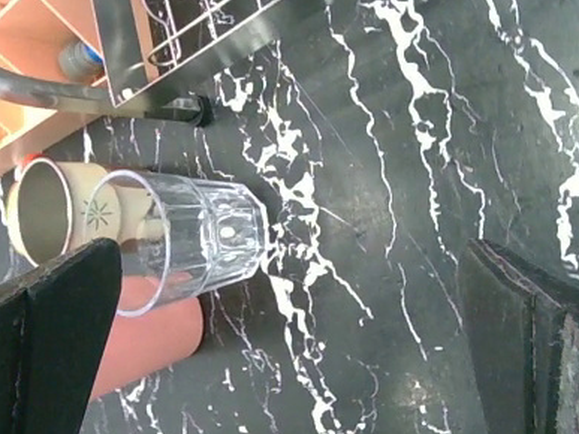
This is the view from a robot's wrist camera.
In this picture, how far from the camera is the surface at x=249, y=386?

Approximately 41.0 cm

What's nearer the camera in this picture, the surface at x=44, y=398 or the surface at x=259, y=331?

The surface at x=44, y=398

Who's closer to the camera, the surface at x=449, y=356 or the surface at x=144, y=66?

The surface at x=449, y=356

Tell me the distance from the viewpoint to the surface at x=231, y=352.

Approximately 42.0 cm

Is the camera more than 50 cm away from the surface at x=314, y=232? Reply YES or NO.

NO

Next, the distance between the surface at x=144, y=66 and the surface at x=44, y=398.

Approximately 31.3 cm

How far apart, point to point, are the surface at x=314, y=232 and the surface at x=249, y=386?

Approximately 12.3 cm

